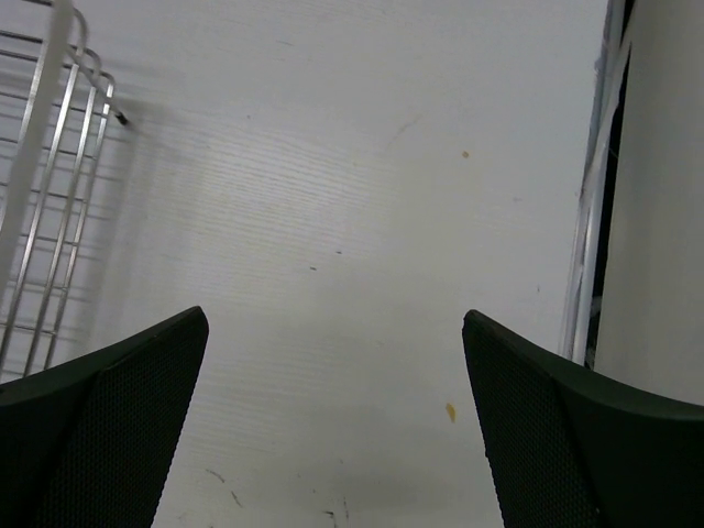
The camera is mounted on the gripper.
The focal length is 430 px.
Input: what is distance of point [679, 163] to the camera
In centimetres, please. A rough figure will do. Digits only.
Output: 29
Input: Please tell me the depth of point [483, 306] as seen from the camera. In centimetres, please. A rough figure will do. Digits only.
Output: 32
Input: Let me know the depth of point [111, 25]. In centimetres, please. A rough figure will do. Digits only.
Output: 32
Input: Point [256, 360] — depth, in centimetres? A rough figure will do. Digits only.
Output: 31
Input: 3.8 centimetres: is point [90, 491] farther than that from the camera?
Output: Yes
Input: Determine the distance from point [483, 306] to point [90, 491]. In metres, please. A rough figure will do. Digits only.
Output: 0.28
